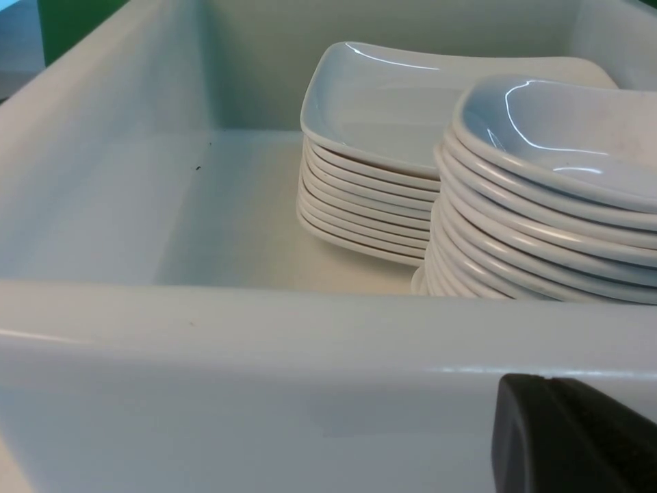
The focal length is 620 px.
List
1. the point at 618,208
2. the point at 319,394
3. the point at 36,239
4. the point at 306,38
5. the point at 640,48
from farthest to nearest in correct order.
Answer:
the point at 306,38, the point at 640,48, the point at 36,239, the point at 618,208, the point at 319,394

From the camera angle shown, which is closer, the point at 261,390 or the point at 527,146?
the point at 261,390

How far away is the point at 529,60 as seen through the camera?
1.755ft

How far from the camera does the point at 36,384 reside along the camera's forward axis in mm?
143

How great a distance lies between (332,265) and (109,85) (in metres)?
0.179

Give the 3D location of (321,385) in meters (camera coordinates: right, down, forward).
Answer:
(-0.002, 0.032, 0.139)

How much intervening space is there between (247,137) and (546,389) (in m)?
0.519

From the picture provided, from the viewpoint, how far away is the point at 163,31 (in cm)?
43.8

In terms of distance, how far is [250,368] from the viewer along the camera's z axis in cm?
13.9

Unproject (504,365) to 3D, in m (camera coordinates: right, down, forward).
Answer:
(0.039, 0.026, 0.138)

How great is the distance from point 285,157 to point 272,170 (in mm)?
29

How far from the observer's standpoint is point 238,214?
0.471 metres

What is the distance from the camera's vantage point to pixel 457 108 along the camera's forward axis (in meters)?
0.249

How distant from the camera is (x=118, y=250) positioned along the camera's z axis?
1.096ft

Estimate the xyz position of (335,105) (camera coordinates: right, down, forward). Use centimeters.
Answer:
(0.5, -10.0, 43.8)

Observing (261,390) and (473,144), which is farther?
(473,144)

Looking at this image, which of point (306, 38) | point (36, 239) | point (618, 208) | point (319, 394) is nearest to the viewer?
point (319, 394)

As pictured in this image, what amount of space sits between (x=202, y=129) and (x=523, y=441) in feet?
1.681

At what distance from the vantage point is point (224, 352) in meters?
0.140

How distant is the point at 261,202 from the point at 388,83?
138mm

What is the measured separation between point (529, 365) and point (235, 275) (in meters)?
0.285

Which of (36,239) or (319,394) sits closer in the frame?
(319,394)

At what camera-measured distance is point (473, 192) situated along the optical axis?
0.730ft
